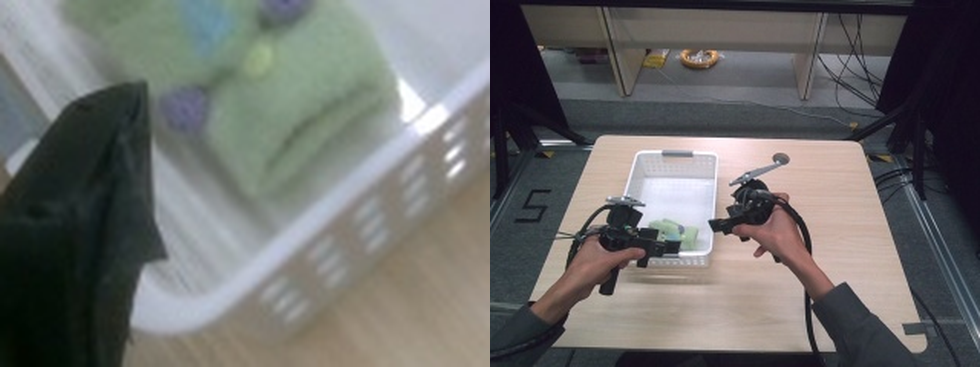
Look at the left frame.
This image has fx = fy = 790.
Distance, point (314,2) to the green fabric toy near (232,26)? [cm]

2.6 cm

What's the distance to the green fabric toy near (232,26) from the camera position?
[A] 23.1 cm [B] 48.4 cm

A

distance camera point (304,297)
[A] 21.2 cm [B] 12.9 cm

A

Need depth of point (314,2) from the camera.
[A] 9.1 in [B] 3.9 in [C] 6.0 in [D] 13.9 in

A

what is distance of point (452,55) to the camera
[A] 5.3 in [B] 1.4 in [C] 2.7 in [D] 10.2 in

D

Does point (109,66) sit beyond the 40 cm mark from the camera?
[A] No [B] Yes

A

